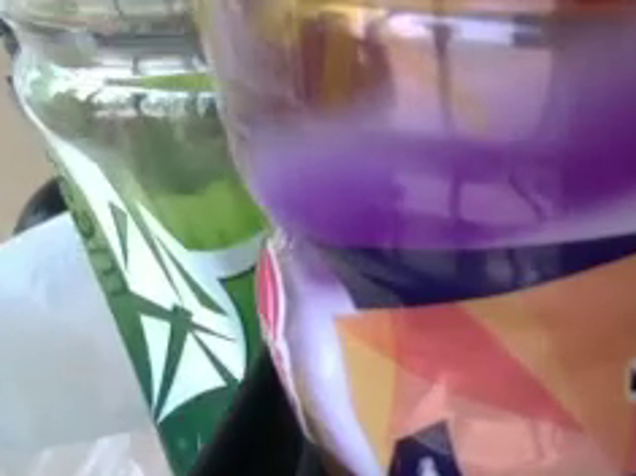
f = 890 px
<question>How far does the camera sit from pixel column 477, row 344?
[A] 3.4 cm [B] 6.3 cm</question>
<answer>[B] 6.3 cm</answer>
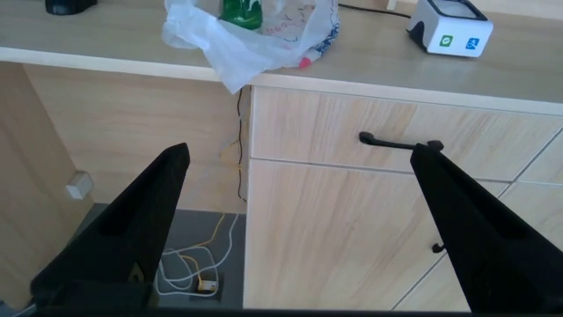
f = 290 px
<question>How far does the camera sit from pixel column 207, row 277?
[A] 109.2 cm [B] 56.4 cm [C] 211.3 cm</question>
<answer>[A] 109.2 cm</answer>
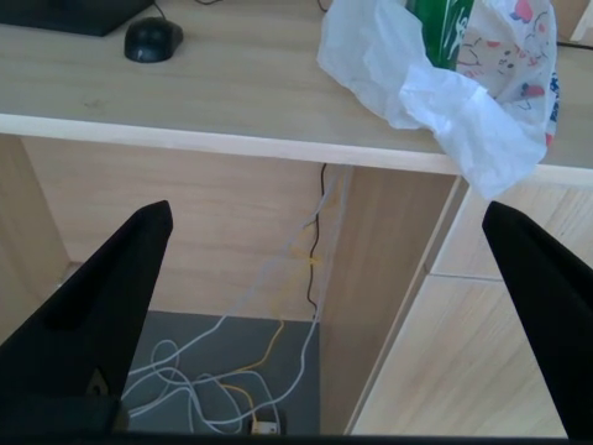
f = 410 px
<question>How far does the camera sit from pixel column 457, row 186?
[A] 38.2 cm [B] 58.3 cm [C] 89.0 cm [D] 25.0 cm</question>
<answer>[A] 38.2 cm</answer>
